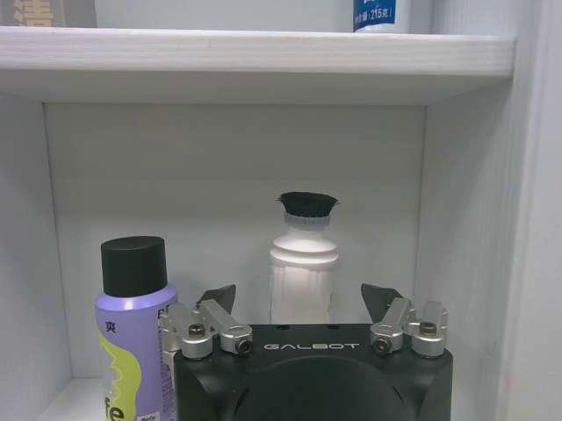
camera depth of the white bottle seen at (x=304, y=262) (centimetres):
18.8
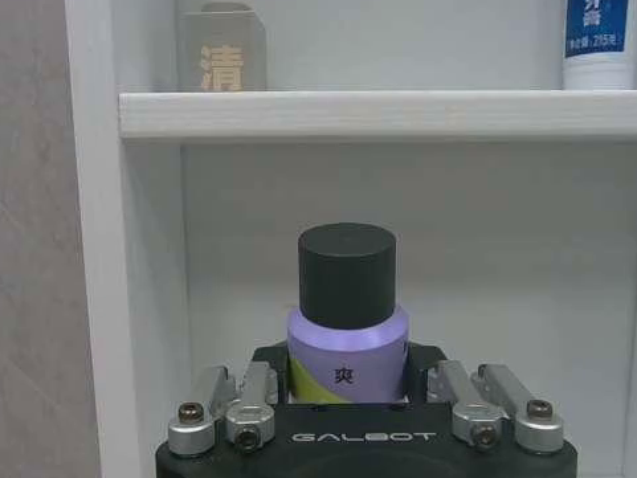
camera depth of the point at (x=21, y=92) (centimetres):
30.5
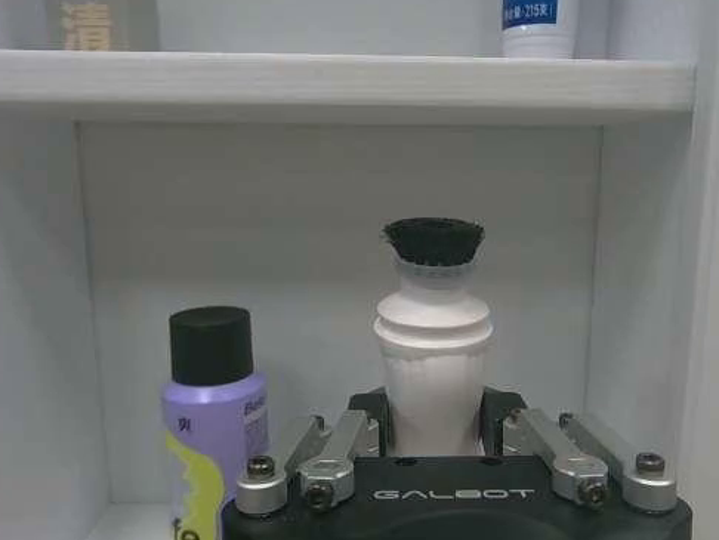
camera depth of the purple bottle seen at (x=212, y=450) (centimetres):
24.7
